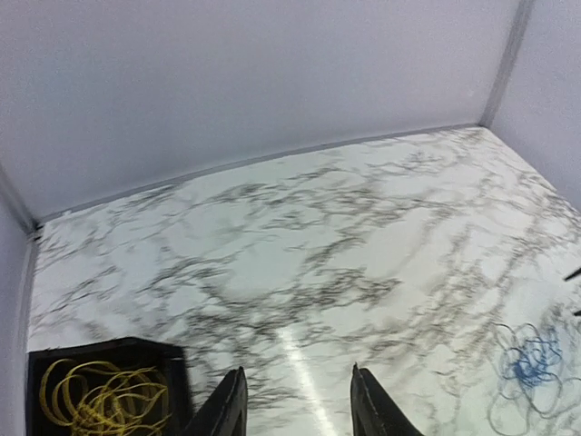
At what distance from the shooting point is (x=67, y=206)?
49.1 centimetres

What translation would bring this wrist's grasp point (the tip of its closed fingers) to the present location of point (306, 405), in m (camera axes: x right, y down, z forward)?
(0.010, 0.143, 0.199)

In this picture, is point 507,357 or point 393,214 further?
point 393,214

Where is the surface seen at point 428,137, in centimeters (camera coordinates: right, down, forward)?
(31.4, -20.6, 66.6)

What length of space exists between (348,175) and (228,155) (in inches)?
9.08

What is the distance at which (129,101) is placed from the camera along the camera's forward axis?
0.42 m

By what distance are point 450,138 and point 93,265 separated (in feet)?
2.61

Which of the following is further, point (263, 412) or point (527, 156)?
point (527, 156)

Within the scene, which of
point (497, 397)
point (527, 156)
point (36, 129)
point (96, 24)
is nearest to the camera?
point (497, 397)

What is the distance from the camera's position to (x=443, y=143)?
0.65 metres

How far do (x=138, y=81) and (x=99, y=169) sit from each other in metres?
0.18

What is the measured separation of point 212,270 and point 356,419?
0.35 metres

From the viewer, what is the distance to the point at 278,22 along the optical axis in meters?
0.42

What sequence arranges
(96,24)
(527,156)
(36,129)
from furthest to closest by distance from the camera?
(527,156) → (36,129) → (96,24)

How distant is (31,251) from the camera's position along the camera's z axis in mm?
437

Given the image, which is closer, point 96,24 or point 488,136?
point 96,24

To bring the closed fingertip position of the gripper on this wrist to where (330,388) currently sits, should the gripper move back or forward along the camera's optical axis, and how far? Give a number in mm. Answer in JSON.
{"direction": "forward", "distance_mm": 213}

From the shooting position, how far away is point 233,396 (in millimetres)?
75

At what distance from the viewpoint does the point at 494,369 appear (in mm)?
308

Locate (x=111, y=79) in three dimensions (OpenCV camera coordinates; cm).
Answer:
(-28.7, -22.4, 38.1)

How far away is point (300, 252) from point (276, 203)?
0.348 feet

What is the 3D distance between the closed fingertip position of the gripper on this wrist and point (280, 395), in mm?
247

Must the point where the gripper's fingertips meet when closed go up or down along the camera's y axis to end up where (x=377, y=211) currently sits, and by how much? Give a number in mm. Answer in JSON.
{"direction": "up", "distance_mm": 74}

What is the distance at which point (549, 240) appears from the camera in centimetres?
45.7

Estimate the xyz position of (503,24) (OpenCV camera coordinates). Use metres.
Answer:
(0.528, -0.507, 0.543)

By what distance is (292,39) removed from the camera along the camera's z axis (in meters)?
0.45

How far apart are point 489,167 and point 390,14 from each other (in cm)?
39.8
